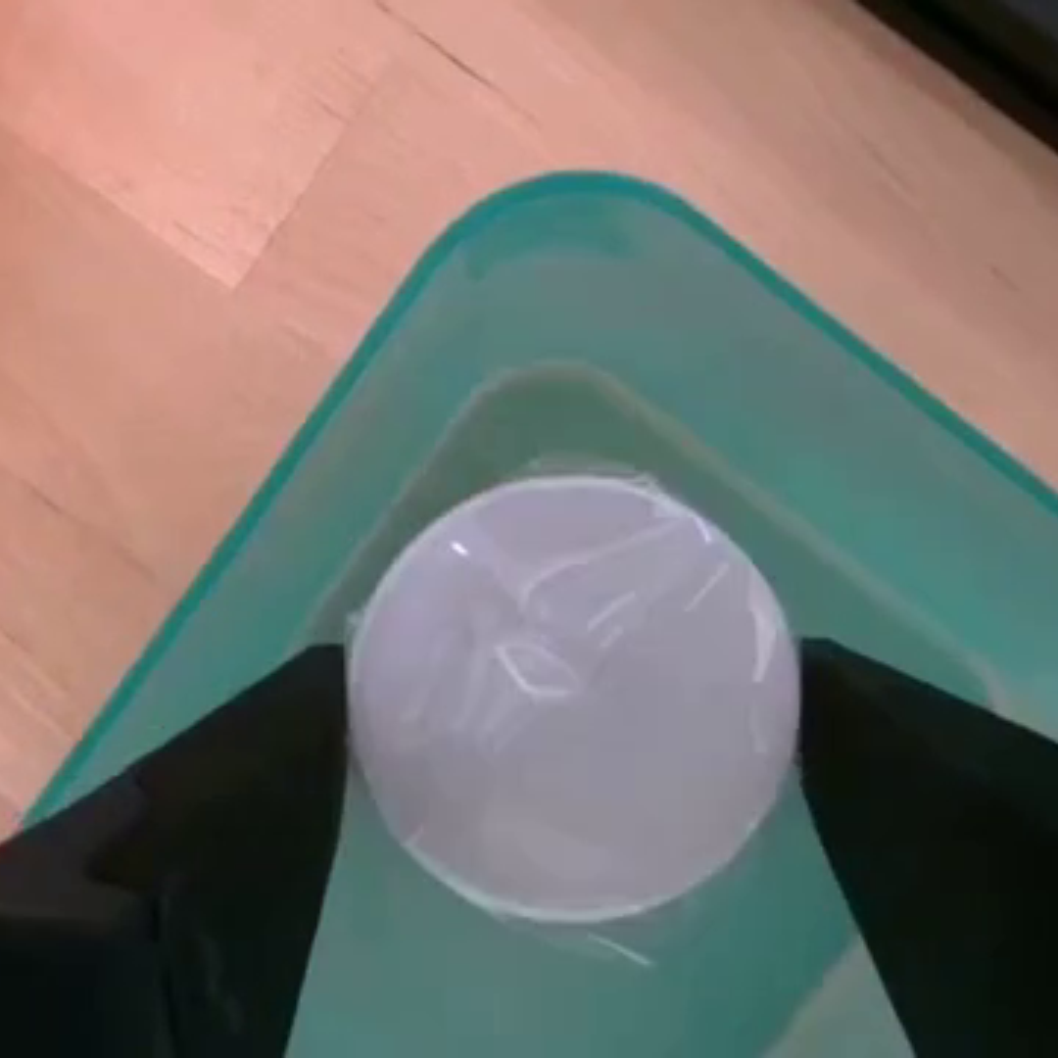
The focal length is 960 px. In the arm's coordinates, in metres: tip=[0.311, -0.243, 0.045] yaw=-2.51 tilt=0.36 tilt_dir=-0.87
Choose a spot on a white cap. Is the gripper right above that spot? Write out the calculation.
White cap: at (574, 671)
Going straight down, the gripper lands at: (583, 688)
Error right in the image ~ -0.002 m
Error up in the image ~ 0.005 m
Image right, in the arm's axes = (cos(yaw), sin(yaw)) = (cos(-2.51), sin(-2.51)) = (-0.807, -0.590)
Image up, in the arm's axes = (-sin(yaw), cos(yaw)) = (0.590, -0.807)
Move = error right * image right + error up * image up = -0.002 * (-0.807, -0.590) + 0.005 * (0.590, -0.807) = (0.005, -0.003) m
Goal = tip + move = (0.311, -0.243) + (0.005, -0.003) = (0.316, -0.246) m
Length of the move = sqrt(0.005**2 + (-0.003)**2) = 0.006 m
Lined up (within 0.02 m)? 0.006 < 0.02, so yes
